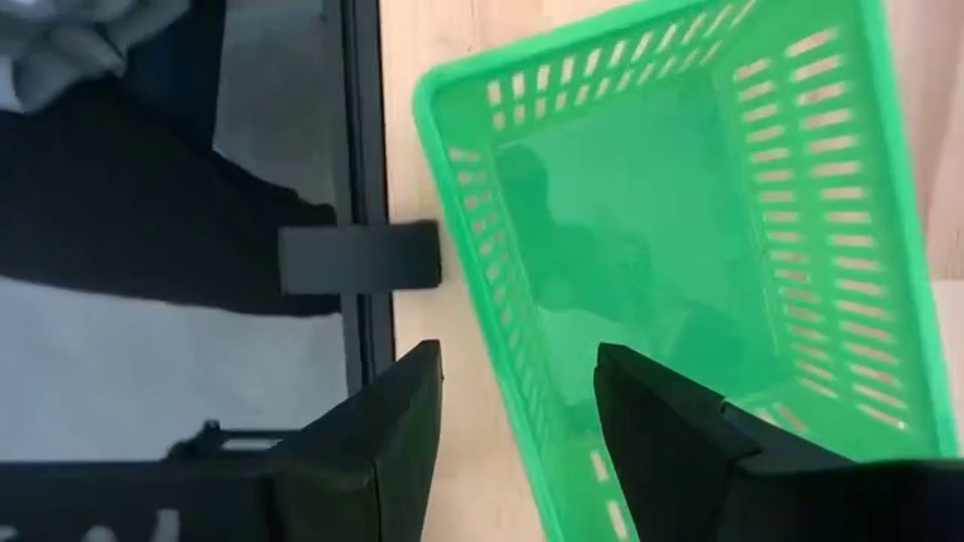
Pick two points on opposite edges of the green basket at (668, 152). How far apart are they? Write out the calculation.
Real size ~ 11.7 cm
Opposite edges: (476, 311), (912, 199)
Size in the image = sqrt((912 - 476)**2 + (311 - 199)**2) = 450 px
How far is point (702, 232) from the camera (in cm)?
17.6
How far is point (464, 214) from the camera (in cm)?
12.6
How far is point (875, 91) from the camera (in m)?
0.123
